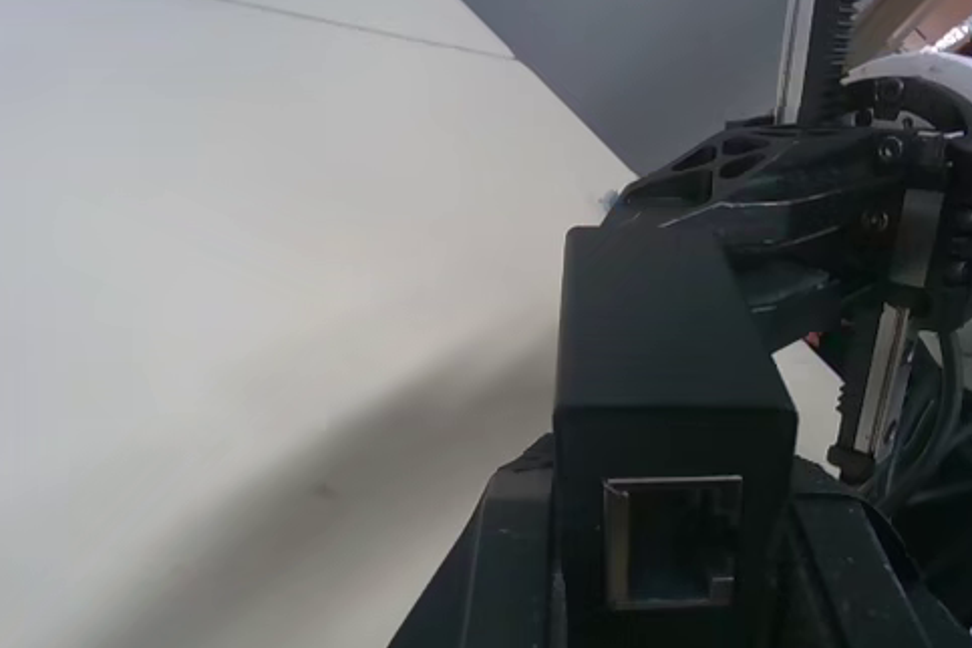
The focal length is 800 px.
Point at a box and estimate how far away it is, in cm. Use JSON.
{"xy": [663, 520], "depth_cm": 7.0}
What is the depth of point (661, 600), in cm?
7.2
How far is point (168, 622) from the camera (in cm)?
16.4
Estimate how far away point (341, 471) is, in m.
0.223
